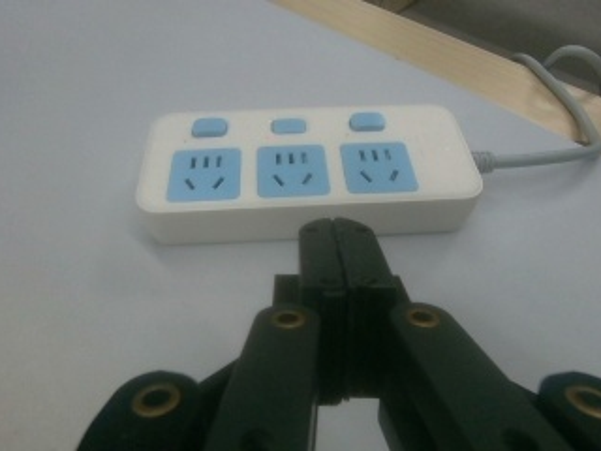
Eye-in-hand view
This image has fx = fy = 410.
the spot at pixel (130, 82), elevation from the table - 0 cm.
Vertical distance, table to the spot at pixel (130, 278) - 0 cm.
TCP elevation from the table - 8 cm.
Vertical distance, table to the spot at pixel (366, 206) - 3 cm.
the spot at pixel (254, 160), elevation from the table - 3 cm.
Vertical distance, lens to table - 18 cm.
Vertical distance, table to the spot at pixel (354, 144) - 3 cm.
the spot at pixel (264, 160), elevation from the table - 3 cm.
